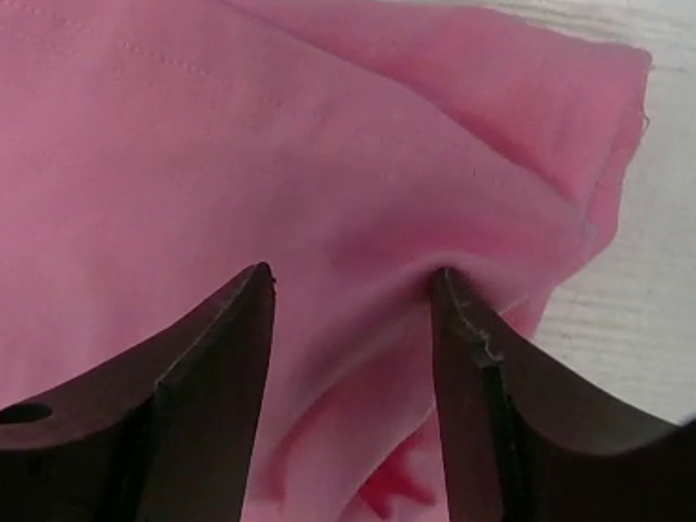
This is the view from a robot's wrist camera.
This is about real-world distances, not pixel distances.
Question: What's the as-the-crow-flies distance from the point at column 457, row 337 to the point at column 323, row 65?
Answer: Straight line: 7.9 cm.

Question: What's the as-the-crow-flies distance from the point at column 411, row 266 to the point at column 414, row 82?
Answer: Straight line: 4.3 cm.

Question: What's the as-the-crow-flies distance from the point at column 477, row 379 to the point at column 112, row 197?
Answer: Straight line: 11.8 cm.

